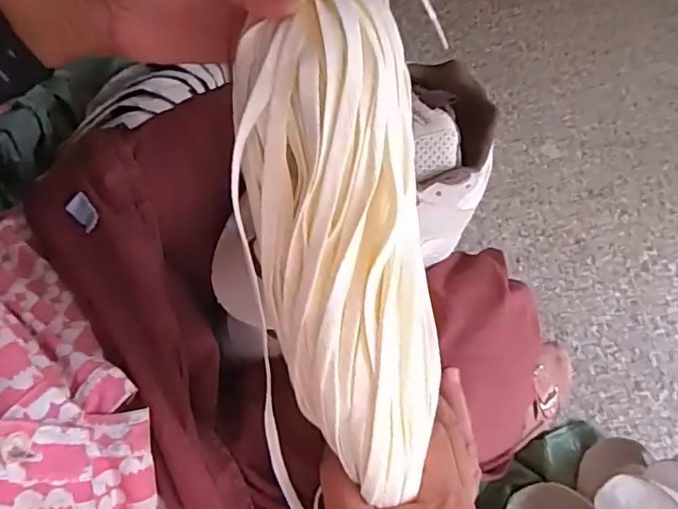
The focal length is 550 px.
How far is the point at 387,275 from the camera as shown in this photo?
26.5cm

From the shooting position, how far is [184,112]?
1.467ft

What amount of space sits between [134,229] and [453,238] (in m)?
0.231

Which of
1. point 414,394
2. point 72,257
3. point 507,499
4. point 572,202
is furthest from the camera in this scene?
point 572,202

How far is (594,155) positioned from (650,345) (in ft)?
1.157

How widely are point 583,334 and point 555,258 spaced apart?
130mm

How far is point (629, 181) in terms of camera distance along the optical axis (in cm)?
97.6

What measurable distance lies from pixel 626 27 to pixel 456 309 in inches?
41.60

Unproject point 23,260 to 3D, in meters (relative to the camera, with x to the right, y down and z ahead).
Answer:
(-0.216, 0.003, 0.376)

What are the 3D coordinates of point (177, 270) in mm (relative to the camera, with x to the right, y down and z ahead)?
(-123, 11, 418)

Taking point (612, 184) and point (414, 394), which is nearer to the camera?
point (414, 394)

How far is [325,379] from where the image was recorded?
27.1cm

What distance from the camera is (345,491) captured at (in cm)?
29.8

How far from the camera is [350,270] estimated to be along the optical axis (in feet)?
0.853

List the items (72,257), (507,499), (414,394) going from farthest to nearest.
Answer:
(507,499), (72,257), (414,394)

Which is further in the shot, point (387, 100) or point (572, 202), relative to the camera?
point (572, 202)

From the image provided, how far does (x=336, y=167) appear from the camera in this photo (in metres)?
0.243

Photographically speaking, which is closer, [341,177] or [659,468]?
[341,177]

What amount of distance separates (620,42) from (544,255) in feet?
1.782

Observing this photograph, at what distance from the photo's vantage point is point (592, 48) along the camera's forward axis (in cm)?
110.2

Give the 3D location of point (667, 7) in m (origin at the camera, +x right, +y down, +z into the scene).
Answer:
(0.711, -0.534, 1.170)

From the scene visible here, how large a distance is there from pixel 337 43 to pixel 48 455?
214mm

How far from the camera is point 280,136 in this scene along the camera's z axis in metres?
0.247
